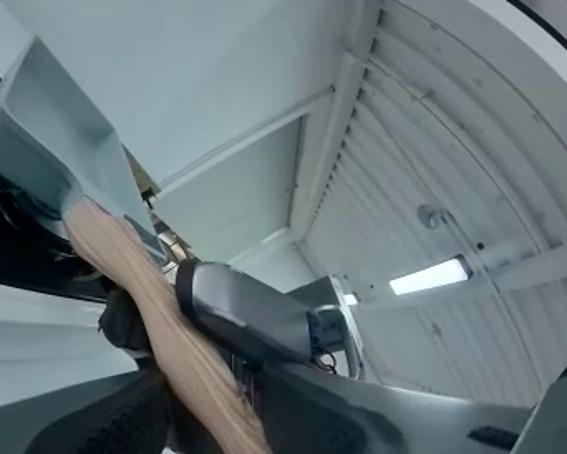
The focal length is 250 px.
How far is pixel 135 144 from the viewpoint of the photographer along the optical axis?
50.91 inches

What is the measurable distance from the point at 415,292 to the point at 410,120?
1555 millimetres

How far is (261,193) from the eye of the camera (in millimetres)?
3344

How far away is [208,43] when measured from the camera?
1.100m

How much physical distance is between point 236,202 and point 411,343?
134.57 inches

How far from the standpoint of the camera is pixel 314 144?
2850mm

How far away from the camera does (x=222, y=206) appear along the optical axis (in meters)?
2.993

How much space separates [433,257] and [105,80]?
9.836ft

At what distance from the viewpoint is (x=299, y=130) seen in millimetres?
2652

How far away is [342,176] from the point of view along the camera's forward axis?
127.84 inches

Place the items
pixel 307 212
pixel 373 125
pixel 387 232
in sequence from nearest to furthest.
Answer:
pixel 373 125
pixel 387 232
pixel 307 212

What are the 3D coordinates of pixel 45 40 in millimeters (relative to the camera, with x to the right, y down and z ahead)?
(-864, -775, 566)

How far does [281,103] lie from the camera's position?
6.101 feet

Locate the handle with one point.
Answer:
(169,332)

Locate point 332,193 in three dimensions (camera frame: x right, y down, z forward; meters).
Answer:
(0.713, -0.491, 3.704)

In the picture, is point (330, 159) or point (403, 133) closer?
point (403, 133)

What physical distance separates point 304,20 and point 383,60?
74.2cm

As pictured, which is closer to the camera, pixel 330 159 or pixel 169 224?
pixel 169 224
